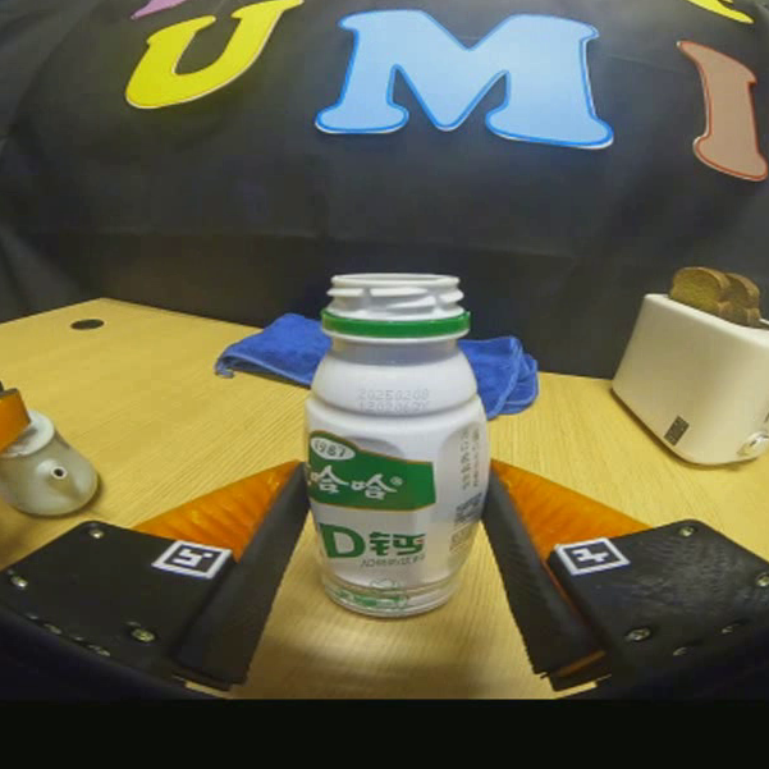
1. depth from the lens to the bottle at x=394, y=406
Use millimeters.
110 millimeters
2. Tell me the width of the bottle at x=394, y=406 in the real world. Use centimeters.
5.4 centimeters
